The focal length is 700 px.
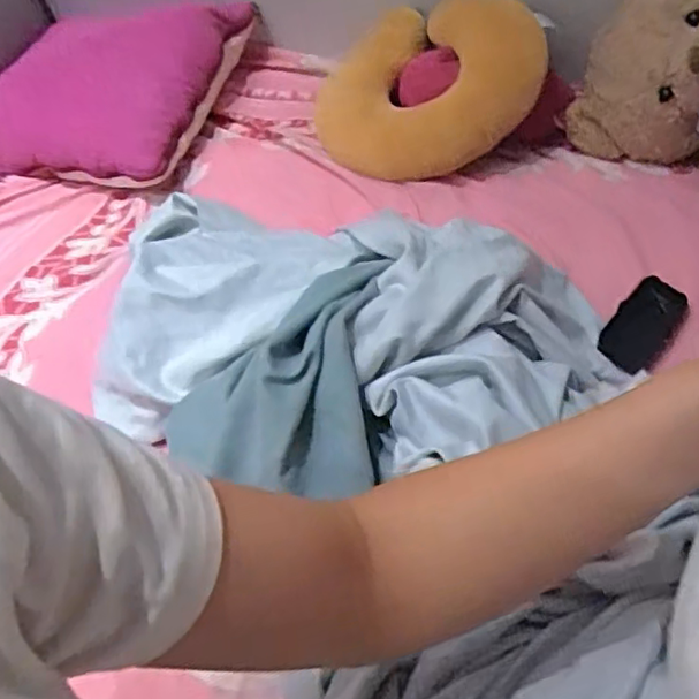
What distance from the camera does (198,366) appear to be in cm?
64.0

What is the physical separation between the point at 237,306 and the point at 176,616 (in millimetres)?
420

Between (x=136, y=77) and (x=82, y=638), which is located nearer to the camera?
(x=82, y=638)

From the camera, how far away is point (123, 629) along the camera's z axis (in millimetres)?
257

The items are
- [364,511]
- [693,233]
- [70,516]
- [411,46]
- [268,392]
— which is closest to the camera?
[70,516]

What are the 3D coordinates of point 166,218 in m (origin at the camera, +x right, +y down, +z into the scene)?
(-0.198, -0.149, 0.790)

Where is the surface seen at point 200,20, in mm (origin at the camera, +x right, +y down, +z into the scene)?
(-214, -480, 994)

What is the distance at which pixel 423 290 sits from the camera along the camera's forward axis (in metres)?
0.546

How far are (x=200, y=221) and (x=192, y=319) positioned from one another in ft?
0.569

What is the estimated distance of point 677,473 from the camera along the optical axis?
30.0 cm

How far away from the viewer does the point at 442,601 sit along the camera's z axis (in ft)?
1.032

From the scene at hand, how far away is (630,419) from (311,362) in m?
0.262

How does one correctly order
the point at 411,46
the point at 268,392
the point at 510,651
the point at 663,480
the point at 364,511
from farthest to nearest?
the point at 411,46 > the point at 268,392 > the point at 510,651 > the point at 364,511 > the point at 663,480

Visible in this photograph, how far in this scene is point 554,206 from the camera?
0.810 m

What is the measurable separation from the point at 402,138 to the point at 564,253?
0.251 meters

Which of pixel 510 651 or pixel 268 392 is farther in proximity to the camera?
pixel 268 392

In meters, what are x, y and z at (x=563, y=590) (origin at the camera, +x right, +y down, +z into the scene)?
(0.133, 0.145, 0.435)

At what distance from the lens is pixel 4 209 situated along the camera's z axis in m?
0.926

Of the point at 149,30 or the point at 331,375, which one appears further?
the point at 149,30

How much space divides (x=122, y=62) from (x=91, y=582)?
84.6cm

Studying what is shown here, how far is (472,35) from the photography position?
0.839 m

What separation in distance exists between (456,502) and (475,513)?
0.010 metres

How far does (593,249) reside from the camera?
0.815 meters
